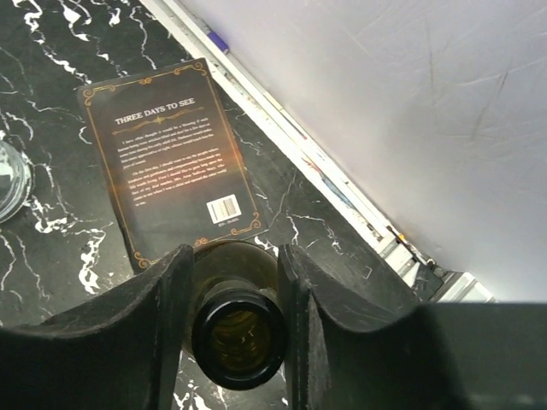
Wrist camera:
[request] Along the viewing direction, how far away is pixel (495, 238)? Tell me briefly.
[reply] Pixel (495, 238) appears at a camera distance of 335mm.
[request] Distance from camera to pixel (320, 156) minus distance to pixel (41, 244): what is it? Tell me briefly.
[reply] From the viewpoint, pixel (320, 156) is farther than pixel (41, 244) by approximately 84mm.
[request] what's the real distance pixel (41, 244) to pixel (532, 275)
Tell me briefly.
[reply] The actual distance between pixel (41, 244) and pixel (532, 275) is close to 467mm.
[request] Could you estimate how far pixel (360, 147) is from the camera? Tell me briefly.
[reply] Along the camera's viewing axis, pixel (360, 147) is 391mm out.
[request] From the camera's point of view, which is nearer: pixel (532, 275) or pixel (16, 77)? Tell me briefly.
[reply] In the comparison between pixel (532, 275) and pixel (16, 77), the closer to the camera is pixel (532, 275).
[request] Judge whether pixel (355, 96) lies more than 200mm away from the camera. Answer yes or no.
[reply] Yes.
